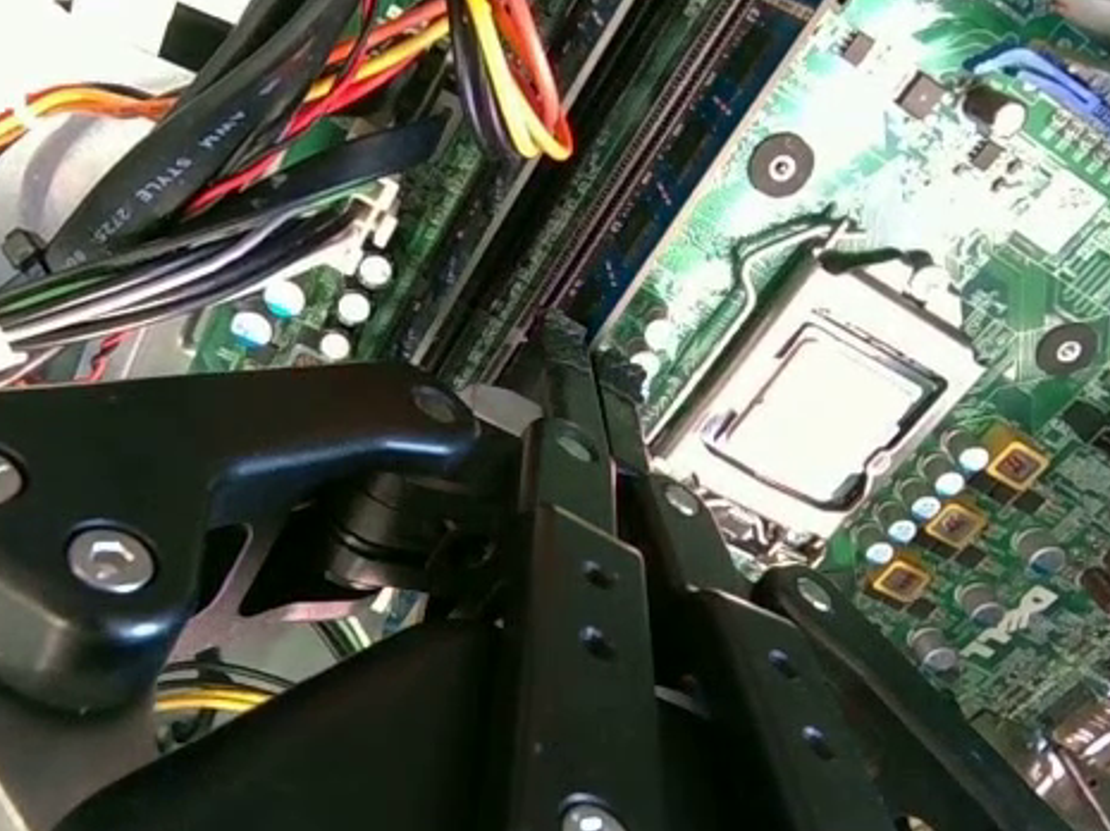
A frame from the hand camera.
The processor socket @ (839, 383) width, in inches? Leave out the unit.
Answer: 2.1
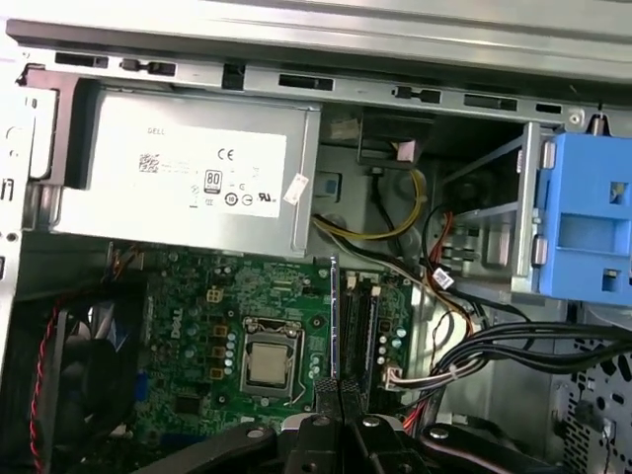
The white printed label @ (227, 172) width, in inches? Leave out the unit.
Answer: 1.7
